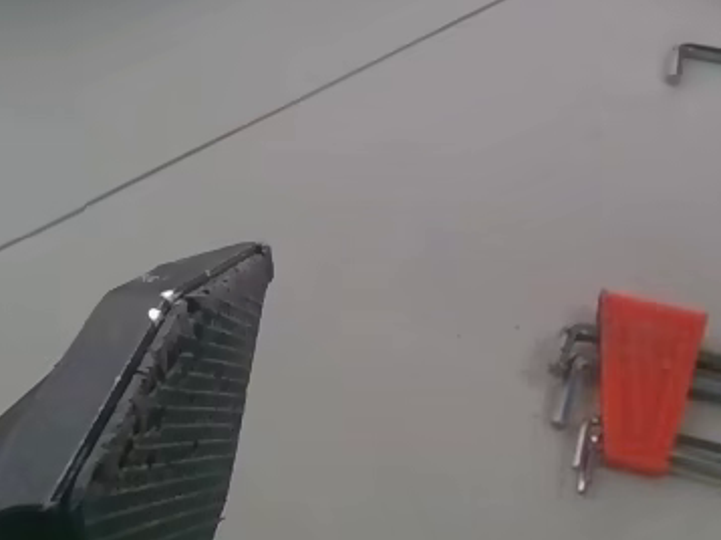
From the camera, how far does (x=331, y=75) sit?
0.947ft

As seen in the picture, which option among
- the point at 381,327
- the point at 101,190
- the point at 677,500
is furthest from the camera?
the point at 101,190

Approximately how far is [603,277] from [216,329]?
0.160 metres

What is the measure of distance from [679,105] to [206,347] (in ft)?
0.804

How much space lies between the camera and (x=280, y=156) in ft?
0.849

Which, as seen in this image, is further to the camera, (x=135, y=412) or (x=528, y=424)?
(x=528, y=424)

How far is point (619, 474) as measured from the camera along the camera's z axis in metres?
0.180

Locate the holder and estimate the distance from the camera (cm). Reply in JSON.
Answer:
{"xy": [653, 379], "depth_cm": 19.0}

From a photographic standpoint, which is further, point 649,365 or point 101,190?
point 101,190

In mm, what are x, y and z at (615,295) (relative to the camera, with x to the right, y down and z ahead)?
(68, 7, 207)

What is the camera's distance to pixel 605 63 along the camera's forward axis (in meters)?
0.295

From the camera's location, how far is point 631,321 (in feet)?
0.660

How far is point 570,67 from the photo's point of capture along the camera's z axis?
0.293 metres

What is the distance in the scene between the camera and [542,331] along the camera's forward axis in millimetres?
208

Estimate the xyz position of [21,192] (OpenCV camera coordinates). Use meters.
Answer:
(-0.099, -0.023, 0.247)

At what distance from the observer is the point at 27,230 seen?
23.7 cm

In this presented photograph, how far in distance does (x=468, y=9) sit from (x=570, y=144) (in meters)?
0.092
